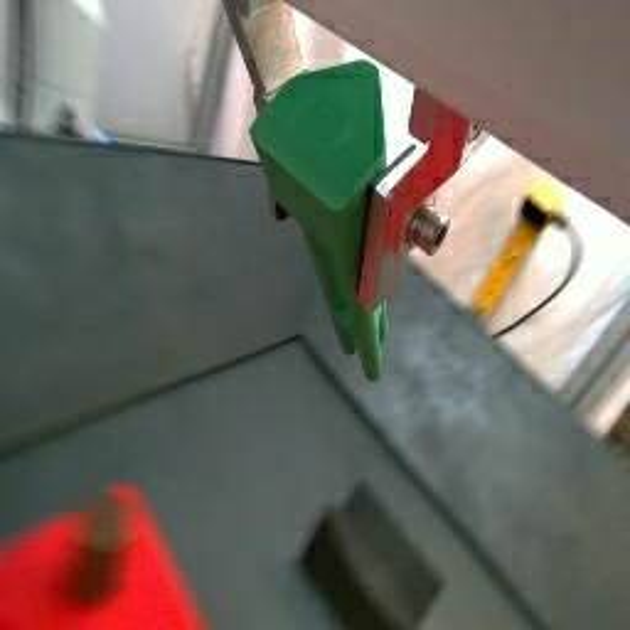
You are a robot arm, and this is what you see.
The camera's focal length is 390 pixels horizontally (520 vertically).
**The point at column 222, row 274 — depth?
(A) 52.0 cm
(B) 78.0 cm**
A

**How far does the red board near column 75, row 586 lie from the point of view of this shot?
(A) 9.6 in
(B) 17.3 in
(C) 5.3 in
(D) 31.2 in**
A

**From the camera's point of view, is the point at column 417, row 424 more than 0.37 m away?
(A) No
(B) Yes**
B

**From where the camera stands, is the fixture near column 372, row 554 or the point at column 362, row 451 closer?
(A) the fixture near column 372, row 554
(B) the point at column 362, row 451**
A

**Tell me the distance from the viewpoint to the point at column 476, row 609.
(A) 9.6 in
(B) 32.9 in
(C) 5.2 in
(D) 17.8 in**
D

